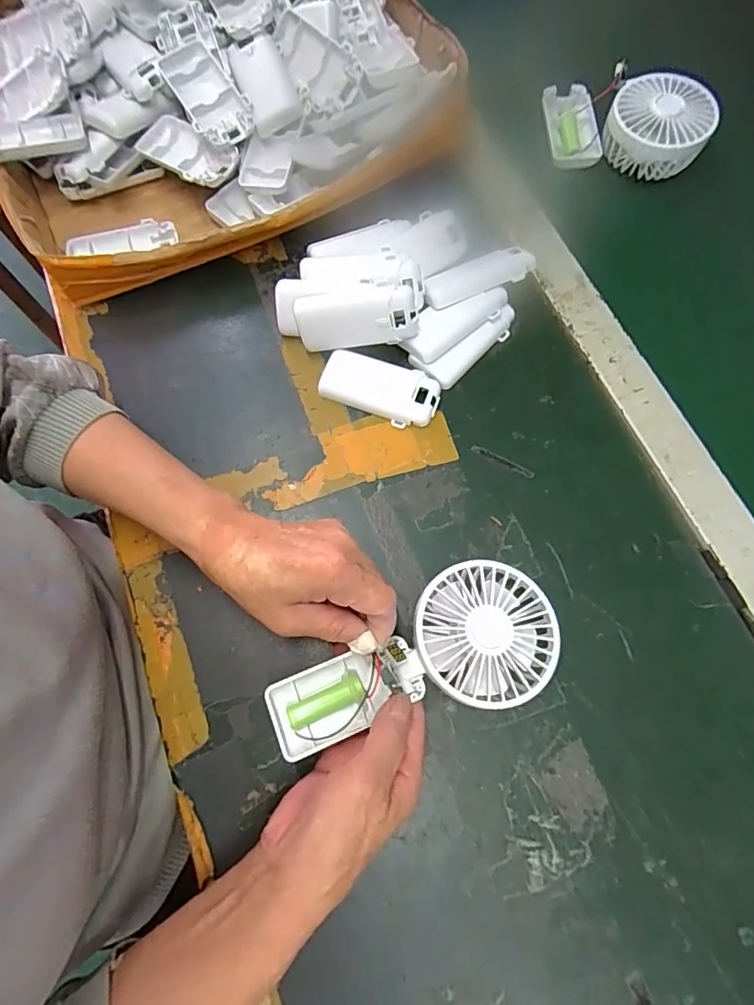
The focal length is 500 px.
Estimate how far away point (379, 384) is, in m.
0.402
